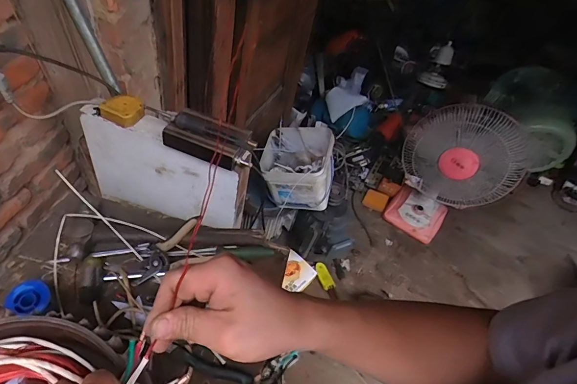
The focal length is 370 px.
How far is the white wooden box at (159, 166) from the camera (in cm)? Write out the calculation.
Edge pixels: (80, 122), (249, 170)
Real size ~ 37.9 cm
Apparent size = sqrt((249 - 80)**2 + (170 - 122)**2) = 176 px
Depth = focal length * real size / apparent size = 370 * 37.9 / 176 = 79.7 cm
